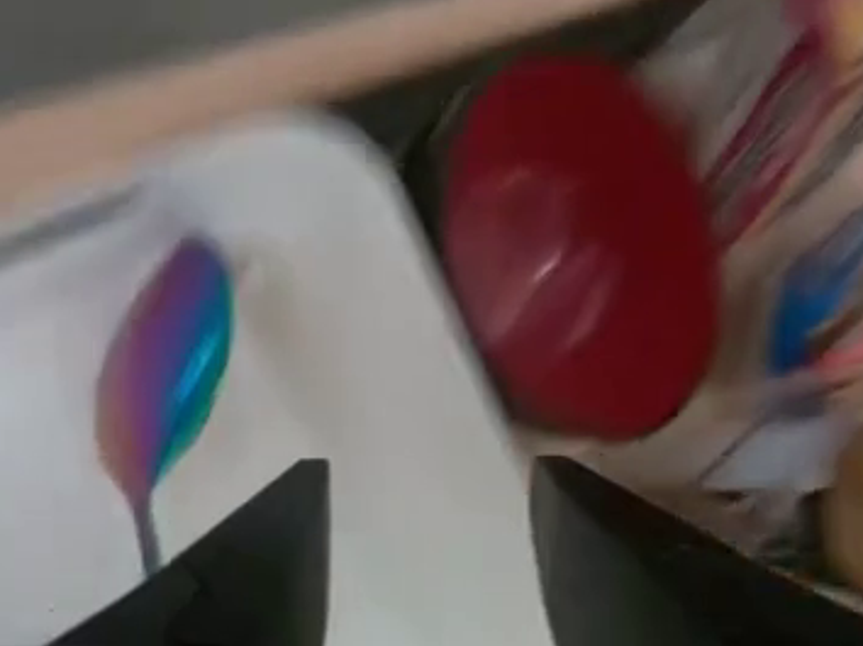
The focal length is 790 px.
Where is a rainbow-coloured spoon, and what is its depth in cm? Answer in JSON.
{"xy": [166, 376], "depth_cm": 19.1}
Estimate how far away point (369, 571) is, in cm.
24.3
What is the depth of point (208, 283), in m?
0.198
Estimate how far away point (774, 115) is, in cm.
30.3
